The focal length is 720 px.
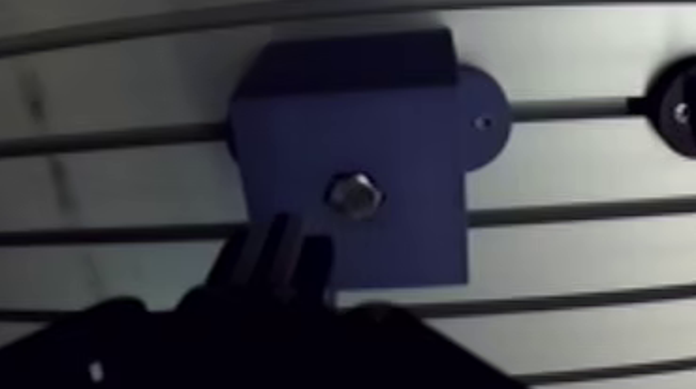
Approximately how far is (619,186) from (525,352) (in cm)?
10.2

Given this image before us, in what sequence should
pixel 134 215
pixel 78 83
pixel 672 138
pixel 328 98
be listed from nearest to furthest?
1. pixel 328 98
2. pixel 672 138
3. pixel 78 83
4. pixel 134 215

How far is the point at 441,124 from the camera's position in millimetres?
227

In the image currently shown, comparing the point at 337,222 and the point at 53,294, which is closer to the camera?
the point at 337,222

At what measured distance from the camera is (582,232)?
319 millimetres

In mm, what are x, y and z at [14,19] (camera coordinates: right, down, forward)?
(-153, -77, 295)

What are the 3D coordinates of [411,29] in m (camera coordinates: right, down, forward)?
(0.025, -0.066, 0.284)

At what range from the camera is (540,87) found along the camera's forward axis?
28.8 cm

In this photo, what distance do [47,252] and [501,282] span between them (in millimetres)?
230

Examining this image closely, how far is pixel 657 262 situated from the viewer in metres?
0.32

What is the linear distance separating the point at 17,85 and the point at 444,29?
0.20 m

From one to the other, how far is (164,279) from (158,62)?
0.366ft

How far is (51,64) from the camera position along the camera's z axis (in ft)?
1.00

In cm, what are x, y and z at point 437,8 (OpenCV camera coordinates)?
(3.5, -7.4, 28.1)

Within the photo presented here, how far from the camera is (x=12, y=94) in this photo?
314 millimetres

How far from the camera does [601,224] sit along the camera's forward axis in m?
0.32

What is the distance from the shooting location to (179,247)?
34.2 centimetres

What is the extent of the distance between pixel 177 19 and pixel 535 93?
0.15m

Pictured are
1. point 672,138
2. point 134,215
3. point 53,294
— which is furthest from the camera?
point 53,294

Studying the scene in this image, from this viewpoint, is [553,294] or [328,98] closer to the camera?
[328,98]

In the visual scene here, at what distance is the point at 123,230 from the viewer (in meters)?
0.35

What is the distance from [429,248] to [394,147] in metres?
0.04
